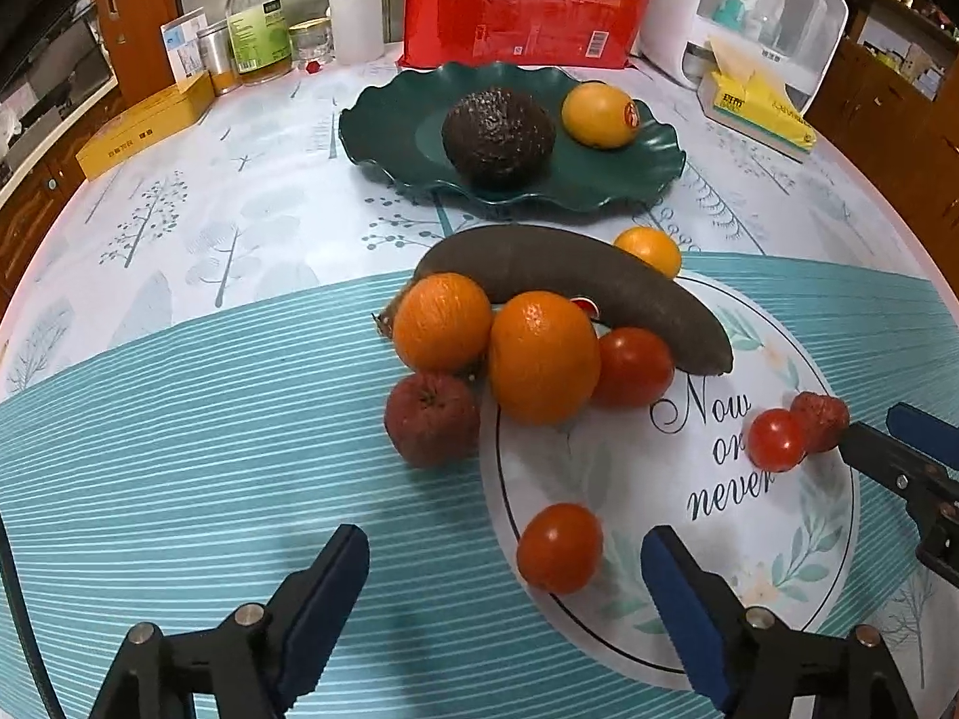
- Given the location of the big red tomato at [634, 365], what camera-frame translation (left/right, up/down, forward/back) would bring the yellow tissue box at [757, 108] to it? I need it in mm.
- Left by 233 mm, down by 323 mm and back by 145 mm
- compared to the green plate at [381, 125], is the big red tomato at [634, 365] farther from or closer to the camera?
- Closer
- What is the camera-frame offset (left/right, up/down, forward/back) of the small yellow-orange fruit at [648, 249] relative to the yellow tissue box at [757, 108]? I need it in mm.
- Left by 213 mm, down by 263 mm and back by 118 mm
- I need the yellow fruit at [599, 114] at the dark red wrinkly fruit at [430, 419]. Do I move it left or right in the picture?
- Left
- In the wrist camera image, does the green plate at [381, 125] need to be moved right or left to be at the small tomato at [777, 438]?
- Right
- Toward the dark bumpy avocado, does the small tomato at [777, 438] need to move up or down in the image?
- Up
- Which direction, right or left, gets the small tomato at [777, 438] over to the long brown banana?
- Left
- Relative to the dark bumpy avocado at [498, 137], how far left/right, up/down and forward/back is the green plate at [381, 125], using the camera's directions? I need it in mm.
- Left by 84 mm, up by 68 mm and forward by 58 mm
